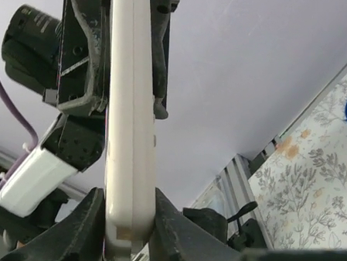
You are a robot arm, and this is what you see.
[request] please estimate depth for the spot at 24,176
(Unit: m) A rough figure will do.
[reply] 0.40 meters
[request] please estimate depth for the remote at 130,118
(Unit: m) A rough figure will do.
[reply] 0.12 meters
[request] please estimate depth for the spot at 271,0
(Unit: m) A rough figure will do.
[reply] 0.65 meters
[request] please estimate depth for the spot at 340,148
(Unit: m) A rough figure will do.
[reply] 0.52 meters
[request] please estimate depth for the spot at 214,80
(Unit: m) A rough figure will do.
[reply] 0.71 meters
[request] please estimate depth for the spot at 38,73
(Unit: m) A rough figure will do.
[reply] 0.28 meters
